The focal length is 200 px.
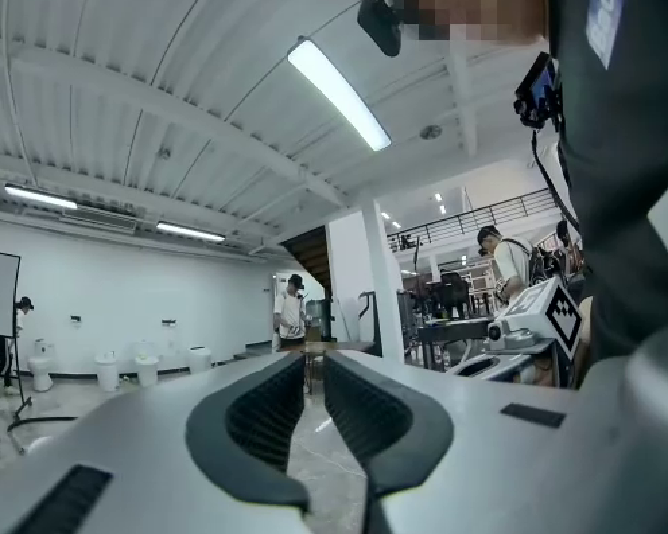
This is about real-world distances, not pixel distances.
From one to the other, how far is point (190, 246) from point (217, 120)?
3.177 metres

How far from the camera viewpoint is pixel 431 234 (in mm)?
8421

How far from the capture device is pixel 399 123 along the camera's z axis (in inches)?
72.41

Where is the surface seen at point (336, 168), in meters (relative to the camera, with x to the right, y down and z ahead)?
(0.042, -1.271, 2.467)

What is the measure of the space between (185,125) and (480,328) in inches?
129.87

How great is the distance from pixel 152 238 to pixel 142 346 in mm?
2172

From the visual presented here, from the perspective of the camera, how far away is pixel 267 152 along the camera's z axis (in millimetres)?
1916

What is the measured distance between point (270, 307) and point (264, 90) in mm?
5304

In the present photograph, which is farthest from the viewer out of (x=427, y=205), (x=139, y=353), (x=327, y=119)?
(x=427, y=205)

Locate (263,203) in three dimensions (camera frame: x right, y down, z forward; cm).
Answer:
(-117.0, -105.4, 316.3)

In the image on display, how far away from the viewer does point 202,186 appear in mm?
2379

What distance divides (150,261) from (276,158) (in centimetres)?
350.1

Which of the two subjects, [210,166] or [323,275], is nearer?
[210,166]

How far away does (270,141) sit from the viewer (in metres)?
1.890

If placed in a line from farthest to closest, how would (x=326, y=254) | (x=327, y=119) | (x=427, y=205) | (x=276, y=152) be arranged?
(x=427, y=205), (x=326, y=254), (x=276, y=152), (x=327, y=119)

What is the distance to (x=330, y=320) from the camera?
459.5 centimetres

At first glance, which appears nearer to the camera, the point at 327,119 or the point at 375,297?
the point at 327,119

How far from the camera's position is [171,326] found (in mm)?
3377

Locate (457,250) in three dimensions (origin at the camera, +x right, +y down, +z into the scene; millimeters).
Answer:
(5270, -629, 8112)

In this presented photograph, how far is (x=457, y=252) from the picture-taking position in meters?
8.363

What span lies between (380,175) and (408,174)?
0.406 meters

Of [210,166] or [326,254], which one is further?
[326,254]

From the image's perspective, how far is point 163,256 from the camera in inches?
136.25
